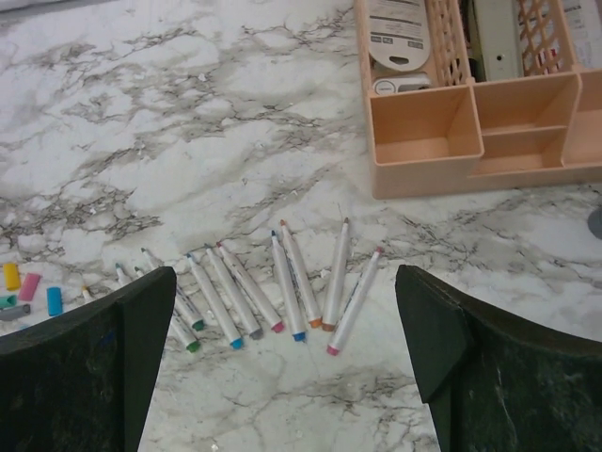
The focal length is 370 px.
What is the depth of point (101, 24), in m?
0.499
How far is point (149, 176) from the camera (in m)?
0.428
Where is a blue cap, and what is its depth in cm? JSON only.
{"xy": [53, 292], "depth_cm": 40.4}
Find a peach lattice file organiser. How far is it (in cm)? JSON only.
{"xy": [461, 136], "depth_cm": 32.8}
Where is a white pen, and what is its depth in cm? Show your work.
Pixel: (364, 282)
Opposite edges: (332, 354), (380, 247)
Apparent size = √((380 − 332)² + (354 − 247)²) = 117 px
True size ≈ 11.1 cm
Depth = focal length × true size ÷ apparent size = 370 × 11.1 ÷ 117 = 35.1 cm
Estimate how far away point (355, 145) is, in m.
0.397
